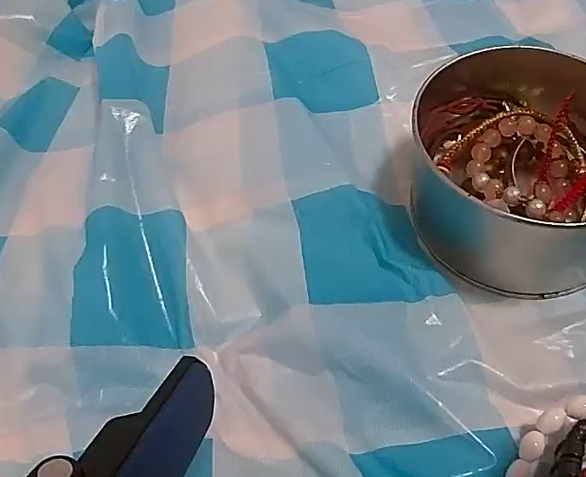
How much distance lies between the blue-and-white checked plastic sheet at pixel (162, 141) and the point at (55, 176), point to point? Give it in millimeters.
59 millimeters or so.

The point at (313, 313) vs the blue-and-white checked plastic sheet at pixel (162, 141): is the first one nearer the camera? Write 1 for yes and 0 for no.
1

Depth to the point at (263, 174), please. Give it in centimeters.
That's 22.6 centimeters.

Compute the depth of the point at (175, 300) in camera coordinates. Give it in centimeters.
About 20.1 centimeters from the camera.

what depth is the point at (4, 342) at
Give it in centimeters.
Roughly 19.9 centimeters.

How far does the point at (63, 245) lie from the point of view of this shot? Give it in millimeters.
Around 212 millimeters.

